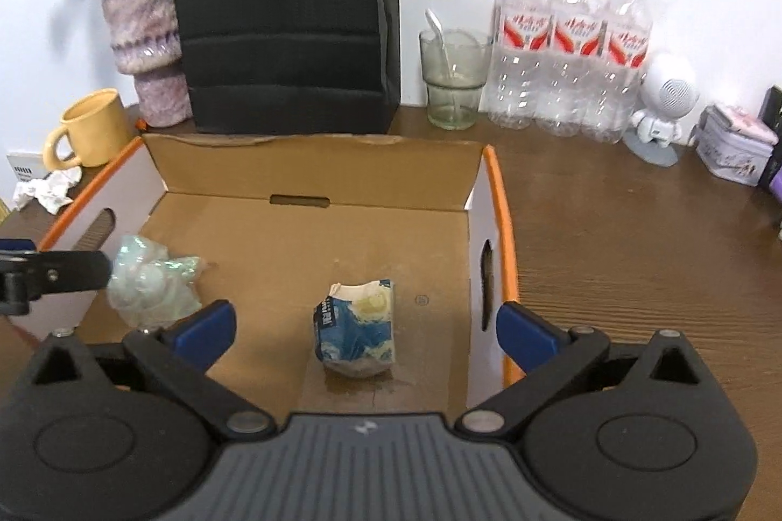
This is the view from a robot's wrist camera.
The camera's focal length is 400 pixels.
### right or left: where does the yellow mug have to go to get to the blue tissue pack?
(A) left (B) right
(B)

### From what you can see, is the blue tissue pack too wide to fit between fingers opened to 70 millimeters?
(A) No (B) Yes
(A)

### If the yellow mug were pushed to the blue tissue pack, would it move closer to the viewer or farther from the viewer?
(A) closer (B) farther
(A)

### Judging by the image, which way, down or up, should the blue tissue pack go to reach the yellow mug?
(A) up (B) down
(A)

